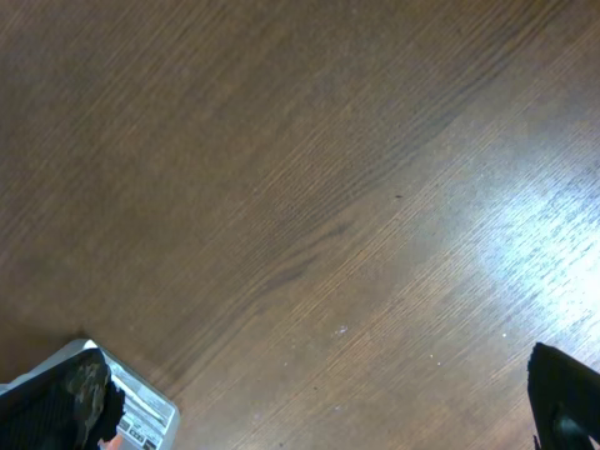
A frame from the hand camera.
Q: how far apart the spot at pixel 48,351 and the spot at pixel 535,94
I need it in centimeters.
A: 43.9 cm.
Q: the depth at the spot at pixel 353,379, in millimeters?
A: 343 mm.
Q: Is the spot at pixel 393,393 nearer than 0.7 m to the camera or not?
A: Yes.
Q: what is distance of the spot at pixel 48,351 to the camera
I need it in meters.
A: 0.338 m.
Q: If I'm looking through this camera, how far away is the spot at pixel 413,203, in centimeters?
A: 31.5 cm.
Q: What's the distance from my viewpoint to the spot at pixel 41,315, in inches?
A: 13.1 in.
